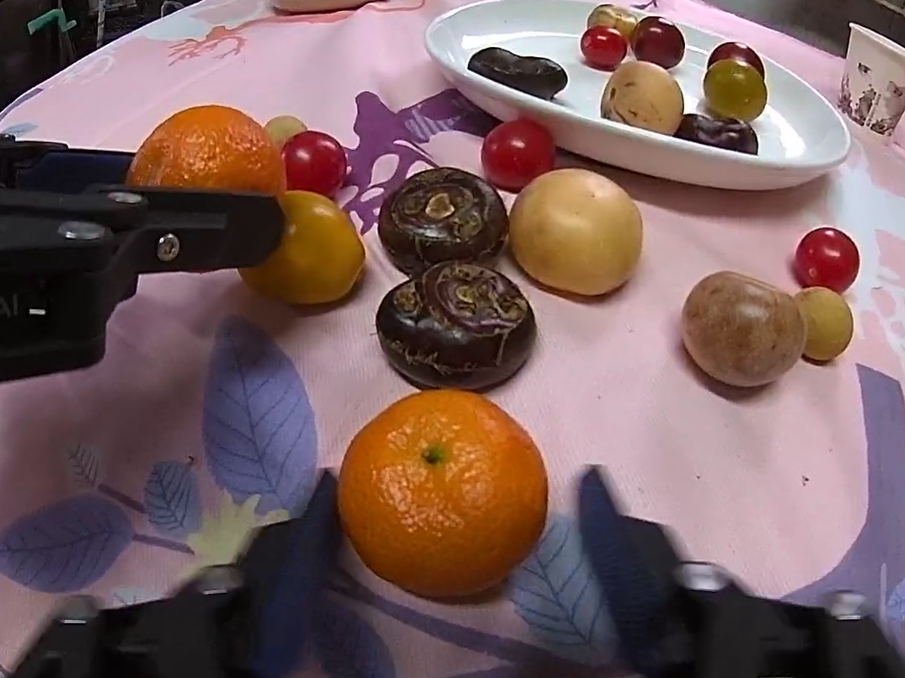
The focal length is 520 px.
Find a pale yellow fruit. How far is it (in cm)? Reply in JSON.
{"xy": [575, 228], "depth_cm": 15.5}
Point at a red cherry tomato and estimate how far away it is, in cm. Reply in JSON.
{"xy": [827, 254], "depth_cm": 16.7}
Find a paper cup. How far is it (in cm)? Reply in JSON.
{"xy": [870, 103], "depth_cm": 26.7}
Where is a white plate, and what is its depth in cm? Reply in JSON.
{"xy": [804, 133], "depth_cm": 24.8}
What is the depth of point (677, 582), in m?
0.074
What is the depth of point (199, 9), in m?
0.409
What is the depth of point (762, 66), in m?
0.260
